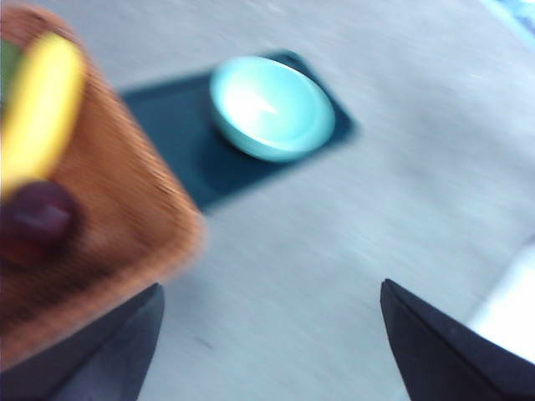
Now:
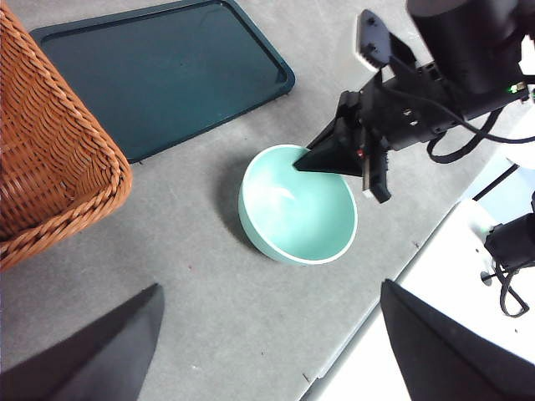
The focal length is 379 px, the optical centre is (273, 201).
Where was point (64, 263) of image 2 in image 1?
hidden
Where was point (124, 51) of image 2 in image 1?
[195, 107]
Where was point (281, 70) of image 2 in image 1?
[341, 119]
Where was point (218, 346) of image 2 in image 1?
out of view
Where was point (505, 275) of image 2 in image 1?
out of view
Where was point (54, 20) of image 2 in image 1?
[135, 81]
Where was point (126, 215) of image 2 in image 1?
[194, 266]
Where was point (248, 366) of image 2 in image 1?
out of view
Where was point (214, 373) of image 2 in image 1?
out of view
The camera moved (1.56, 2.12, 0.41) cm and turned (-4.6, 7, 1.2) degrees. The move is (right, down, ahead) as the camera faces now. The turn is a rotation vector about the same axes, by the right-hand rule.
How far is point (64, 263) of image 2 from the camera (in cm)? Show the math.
In image 1: hidden, so can't triangulate
Depth by eye ≈ 29.7 cm
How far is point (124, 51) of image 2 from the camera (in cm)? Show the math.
In image 1: (195, 107)
Lens distortion: small
With the camera's turn undone = (195, 107) rotated by (4.6, -7, -1.2) degrees = (140, 72)
Parallax in y = 72 - 51 = 21 px
Pixels from centre = 72 - 201 = -129 px
Depth = (focal length · move down - pixels from centre · move ahead) / parallax = (379 · 2.12 - (-129) · 0.41) / 21 = (803.48 - (-52.89)) / 21 = 856.37 / 21 = 40.8 cm
